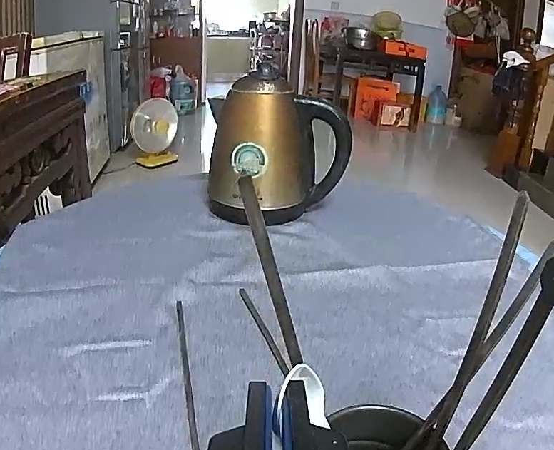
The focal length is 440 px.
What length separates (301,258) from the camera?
0.570 metres

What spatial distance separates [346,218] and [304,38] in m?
4.306

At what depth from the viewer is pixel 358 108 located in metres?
4.364

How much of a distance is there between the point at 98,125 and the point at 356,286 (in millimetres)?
2331

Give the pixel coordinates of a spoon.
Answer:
(315, 406)

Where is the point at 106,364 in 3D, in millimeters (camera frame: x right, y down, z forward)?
(-159, 126, 371)

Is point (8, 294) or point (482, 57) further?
point (482, 57)

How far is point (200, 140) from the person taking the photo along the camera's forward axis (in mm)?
3272

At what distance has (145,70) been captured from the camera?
376.4 centimetres

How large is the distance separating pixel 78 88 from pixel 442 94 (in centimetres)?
460.8

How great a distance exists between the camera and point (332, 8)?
4.361m

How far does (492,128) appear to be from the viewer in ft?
14.603

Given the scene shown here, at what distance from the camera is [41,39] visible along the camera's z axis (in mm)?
1459

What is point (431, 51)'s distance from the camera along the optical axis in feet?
15.100

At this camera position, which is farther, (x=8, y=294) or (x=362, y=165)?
(x=362, y=165)

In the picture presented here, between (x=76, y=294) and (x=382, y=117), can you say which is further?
(x=382, y=117)

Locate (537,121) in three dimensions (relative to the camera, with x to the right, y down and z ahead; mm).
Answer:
(1950, -838, 2828)

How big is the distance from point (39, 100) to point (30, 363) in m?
0.562
